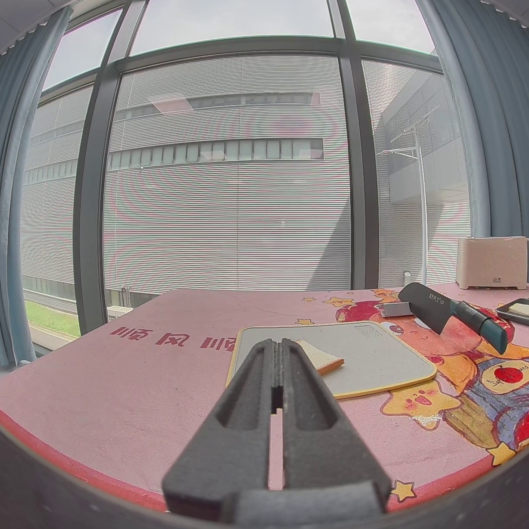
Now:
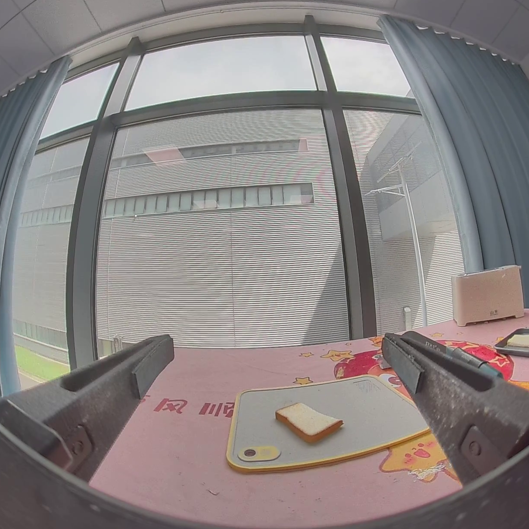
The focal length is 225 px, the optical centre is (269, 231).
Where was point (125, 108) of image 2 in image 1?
[130, 53]
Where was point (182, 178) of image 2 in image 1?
[189, 128]
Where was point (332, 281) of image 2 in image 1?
[338, 238]
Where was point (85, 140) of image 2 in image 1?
[88, 89]
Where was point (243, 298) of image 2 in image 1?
[248, 249]
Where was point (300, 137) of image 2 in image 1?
[313, 90]
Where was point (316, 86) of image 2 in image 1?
[334, 33]
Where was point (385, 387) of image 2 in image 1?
[387, 334]
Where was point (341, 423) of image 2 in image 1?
[342, 362]
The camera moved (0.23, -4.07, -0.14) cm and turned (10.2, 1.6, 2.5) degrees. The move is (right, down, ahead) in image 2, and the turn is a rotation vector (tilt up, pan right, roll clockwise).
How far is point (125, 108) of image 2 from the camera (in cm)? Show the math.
In image 1: (130, 53)
Lens distortion: too large to triangulate
Depth ≈ 136.4 cm
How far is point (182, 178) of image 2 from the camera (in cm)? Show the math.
In image 1: (189, 128)
Lens distortion: too large to triangulate
Depth ≈ 119.2 cm
